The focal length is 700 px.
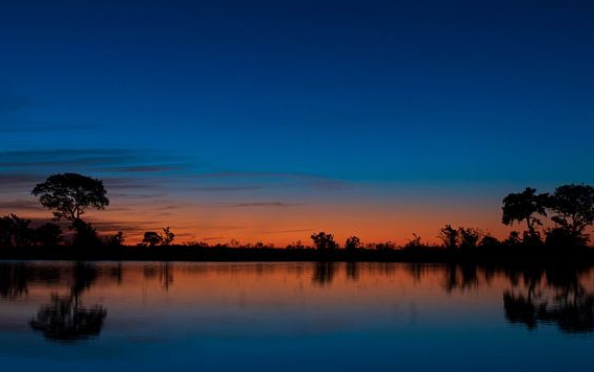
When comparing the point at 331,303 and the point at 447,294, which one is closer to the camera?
the point at 331,303

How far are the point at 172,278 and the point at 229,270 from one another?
11.6 metres

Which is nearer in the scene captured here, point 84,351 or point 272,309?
point 84,351

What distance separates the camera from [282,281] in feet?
132

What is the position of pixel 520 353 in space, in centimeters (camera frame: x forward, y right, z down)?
(1602, 519, 389)

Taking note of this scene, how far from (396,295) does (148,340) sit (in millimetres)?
16159

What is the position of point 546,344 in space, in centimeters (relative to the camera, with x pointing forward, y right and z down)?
(1746, 632, 401)

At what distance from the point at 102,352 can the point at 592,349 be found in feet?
37.6

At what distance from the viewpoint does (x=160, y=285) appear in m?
36.1

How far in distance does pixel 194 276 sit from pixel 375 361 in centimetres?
3155

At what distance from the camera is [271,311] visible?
2432cm

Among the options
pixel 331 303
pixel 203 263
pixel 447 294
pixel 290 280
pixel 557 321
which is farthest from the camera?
pixel 203 263

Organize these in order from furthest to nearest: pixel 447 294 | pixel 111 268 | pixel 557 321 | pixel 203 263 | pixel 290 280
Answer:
1. pixel 203 263
2. pixel 111 268
3. pixel 290 280
4. pixel 447 294
5. pixel 557 321

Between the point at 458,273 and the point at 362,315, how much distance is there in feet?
104

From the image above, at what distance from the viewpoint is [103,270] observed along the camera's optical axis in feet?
175

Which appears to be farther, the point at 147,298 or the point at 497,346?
the point at 147,298

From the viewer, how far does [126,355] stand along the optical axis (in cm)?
1509

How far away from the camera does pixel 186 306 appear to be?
25733 millimetres

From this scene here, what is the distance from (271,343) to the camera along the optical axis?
673 inches

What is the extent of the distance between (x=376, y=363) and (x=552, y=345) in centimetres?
538

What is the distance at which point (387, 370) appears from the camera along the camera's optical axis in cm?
1391

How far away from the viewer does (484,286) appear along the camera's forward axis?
37.7m

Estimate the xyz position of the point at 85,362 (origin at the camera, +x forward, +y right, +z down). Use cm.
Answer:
(1440, -436, 363)
